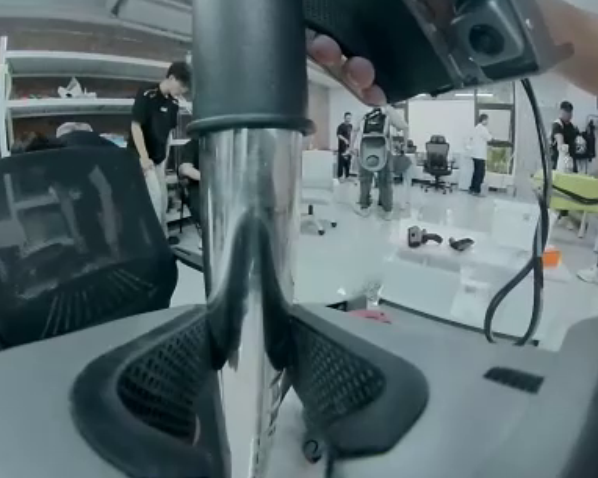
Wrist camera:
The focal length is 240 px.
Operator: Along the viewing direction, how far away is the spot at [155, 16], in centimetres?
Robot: 169.1
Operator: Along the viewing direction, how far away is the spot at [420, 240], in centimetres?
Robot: 133.6
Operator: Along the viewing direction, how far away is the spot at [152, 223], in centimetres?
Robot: 61.1
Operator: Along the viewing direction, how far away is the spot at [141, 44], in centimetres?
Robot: 193.1
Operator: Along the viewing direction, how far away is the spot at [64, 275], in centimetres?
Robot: 41.0
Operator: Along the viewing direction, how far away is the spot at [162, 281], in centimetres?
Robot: 63.9
